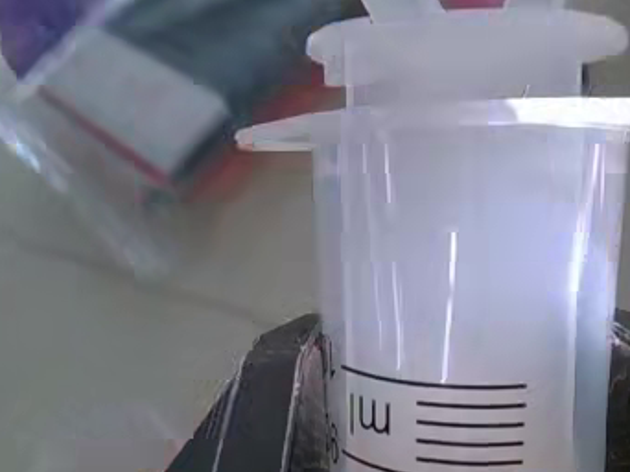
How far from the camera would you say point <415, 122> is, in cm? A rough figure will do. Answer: Roughly 8 cm.
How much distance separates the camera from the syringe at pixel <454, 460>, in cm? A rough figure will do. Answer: I'd estimate 8 cm.
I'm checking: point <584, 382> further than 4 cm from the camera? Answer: Yes
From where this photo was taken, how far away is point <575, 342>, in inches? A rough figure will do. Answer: Somewhere near 3 in.
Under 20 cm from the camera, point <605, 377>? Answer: Yes
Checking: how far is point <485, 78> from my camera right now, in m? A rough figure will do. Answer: About 0.08 m.
